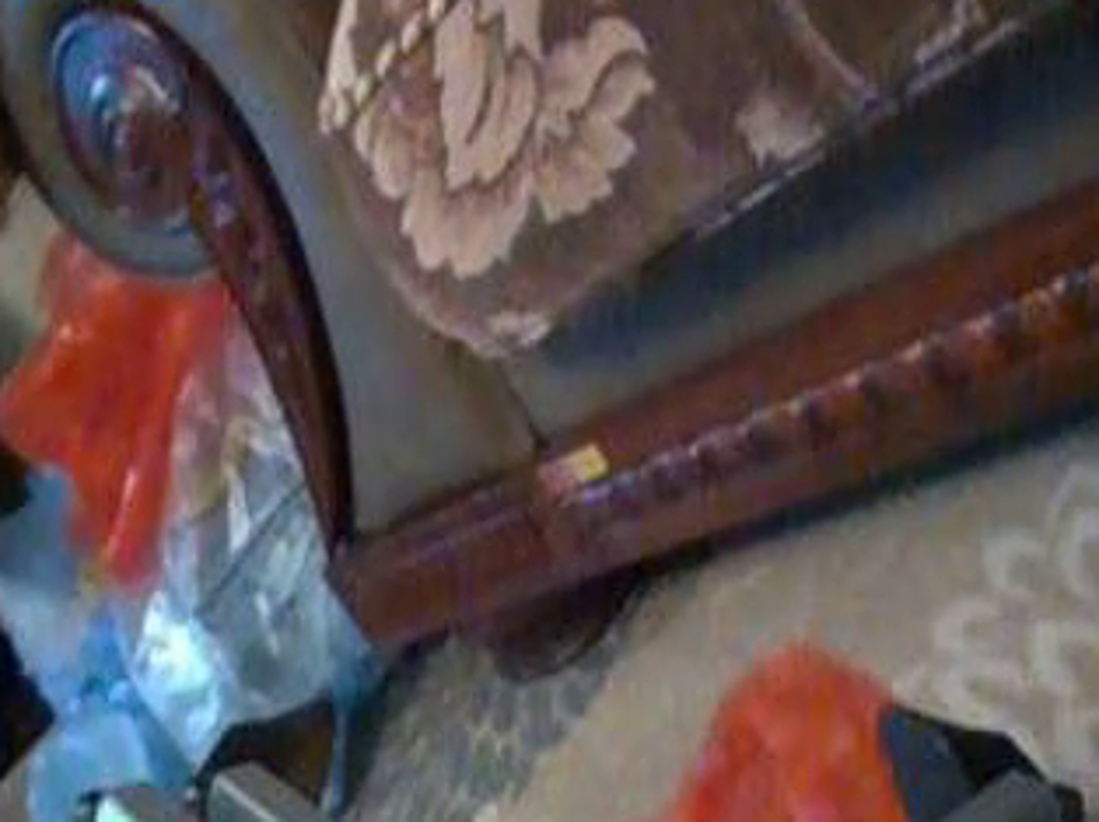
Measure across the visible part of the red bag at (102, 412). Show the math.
Real span ~ 16.8 cm
Edges: (5, 383), (169, 433)
Span in the image = sqrt((169 - 5)**2 + (433 - 383)**2) = 171 px
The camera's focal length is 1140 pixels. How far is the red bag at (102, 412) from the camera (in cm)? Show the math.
Depth = focal length * real span / span in the image = 1140 * 16.8 / 171 = 112.0 cm
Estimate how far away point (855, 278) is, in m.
0.649
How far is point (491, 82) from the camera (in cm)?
58.6
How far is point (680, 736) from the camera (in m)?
0.801
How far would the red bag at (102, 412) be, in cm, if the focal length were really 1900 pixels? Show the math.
Depth = focal length * real span / span in the image = 1900 * 16.8 / 171 = 186.7 cm
